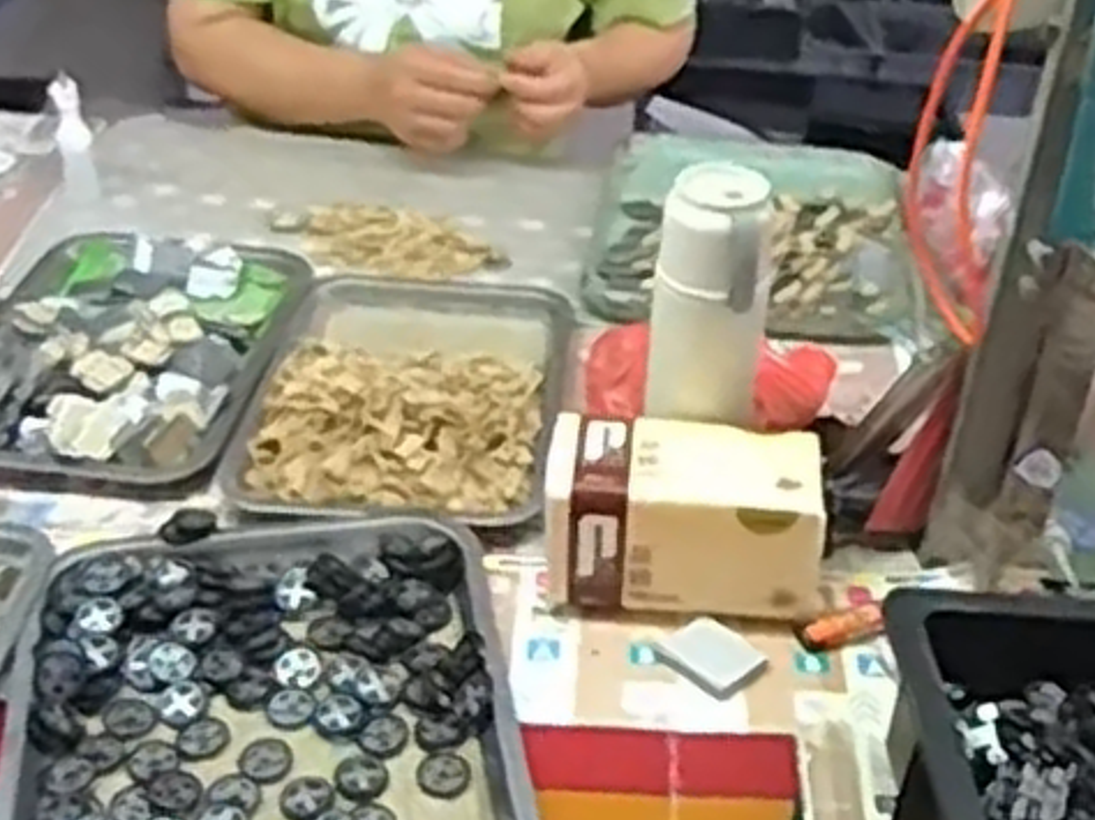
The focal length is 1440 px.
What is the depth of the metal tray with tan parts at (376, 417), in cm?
100.2
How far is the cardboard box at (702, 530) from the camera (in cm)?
84.2
